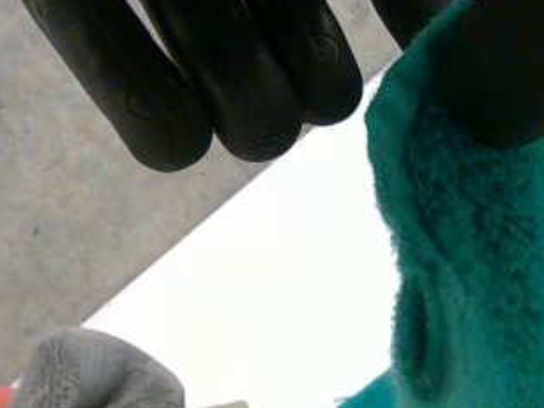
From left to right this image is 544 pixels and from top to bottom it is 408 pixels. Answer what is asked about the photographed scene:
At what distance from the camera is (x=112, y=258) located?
71.6cm

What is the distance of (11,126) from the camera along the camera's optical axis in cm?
65.4

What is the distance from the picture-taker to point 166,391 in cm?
33.6

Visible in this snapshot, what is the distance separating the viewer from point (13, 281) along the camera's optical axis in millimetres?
680

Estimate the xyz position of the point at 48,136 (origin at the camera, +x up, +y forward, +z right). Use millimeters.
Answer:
(64, 670, -208)

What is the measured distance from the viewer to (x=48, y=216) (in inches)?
26.89

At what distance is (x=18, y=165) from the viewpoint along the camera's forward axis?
0.663 meters

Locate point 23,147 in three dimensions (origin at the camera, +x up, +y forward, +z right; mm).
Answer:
(53, 661, -228)

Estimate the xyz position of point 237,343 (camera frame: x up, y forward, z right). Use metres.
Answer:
(-0.102, 0.522, -0.024)

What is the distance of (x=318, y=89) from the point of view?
12.9cm

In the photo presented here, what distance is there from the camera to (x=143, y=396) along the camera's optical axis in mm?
330

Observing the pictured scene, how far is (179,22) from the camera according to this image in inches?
4.78
